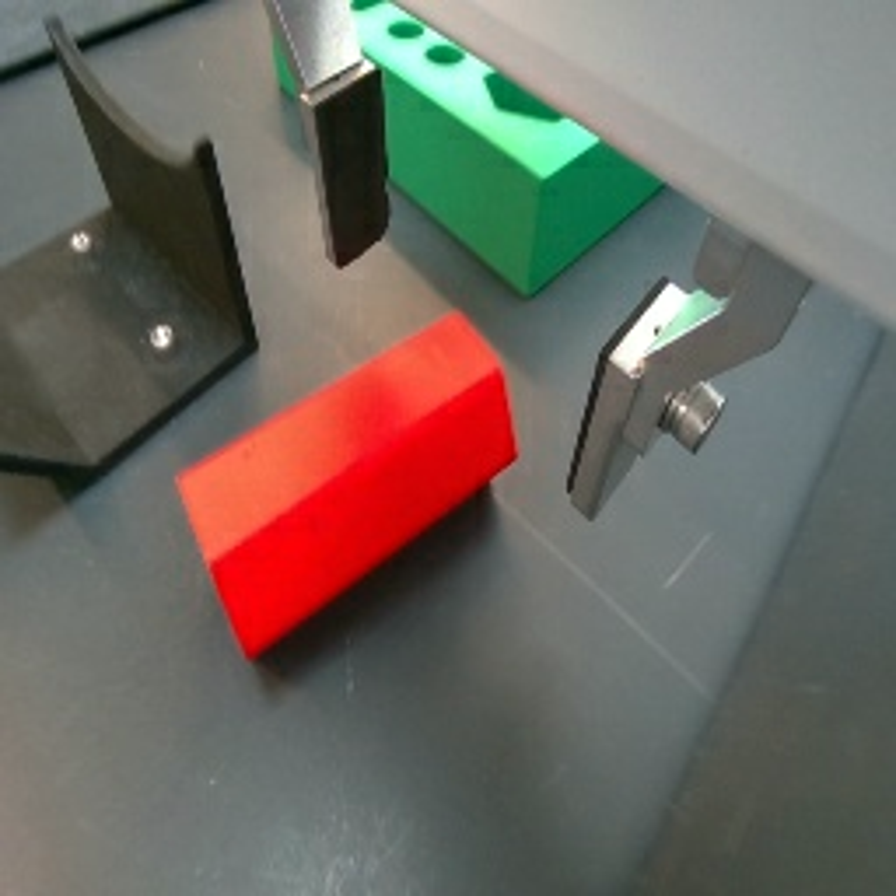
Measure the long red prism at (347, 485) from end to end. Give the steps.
Real size ~ 9.9 cm
Edges: (210, 569), (506, 388)
Size in the image = sqrt((506 - 210)**2 + (569 - 388)**2) = 347 px
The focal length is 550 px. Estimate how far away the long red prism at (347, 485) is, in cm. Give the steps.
Depth = focal length * real size / size in the image = 550 * 9.9 / 347 = 15.7 cm
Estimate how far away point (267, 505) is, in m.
0.153
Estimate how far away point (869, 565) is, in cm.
16.7
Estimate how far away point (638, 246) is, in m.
0.290
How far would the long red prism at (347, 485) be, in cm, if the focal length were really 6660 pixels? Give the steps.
Depth = focal length * real size / size in the image = 6660 * 9.9 / 347 = 190.0 cm
